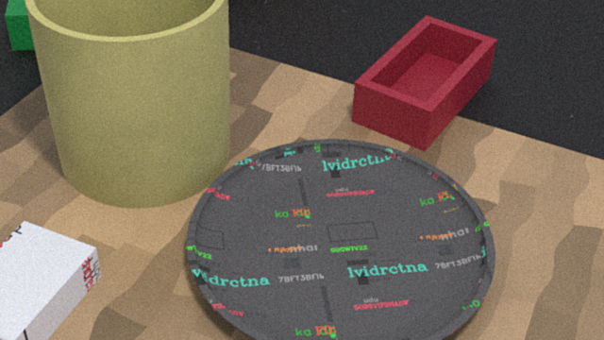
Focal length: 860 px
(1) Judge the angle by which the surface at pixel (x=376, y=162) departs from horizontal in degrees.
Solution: roughly 27°
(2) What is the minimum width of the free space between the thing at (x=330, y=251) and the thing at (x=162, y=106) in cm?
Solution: roughly 0.8cm
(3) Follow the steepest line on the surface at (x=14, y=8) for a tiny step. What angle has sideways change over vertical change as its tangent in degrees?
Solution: roughly 90°
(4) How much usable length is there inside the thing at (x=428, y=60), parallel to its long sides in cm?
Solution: roughly 7.9cm
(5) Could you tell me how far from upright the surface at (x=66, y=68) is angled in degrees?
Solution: roughly 0°
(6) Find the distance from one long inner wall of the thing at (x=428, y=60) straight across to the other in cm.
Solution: roughly 3.7cm
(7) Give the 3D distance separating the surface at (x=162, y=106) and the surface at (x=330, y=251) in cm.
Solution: roughly 10.9cm
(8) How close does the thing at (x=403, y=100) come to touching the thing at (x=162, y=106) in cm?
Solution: roughly 7.5cm
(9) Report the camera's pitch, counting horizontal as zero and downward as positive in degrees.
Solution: roughly 41°
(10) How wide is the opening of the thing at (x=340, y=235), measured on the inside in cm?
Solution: roughly 14.4cm
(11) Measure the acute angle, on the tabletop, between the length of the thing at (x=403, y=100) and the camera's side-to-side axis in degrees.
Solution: roughly 57°
